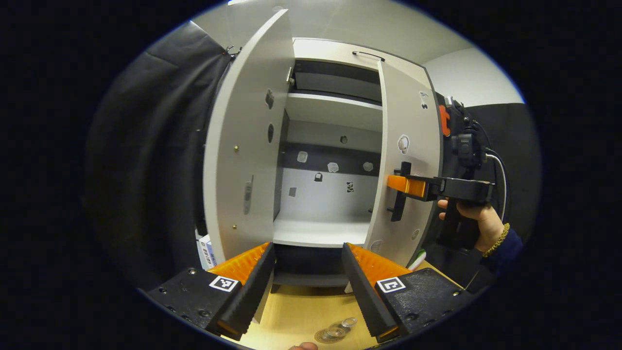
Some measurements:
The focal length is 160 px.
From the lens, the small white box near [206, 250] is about 14 in away.
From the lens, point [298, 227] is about 19 in away.
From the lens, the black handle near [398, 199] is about 10 in away.
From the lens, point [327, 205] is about 26 in away.
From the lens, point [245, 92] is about 5 in away.
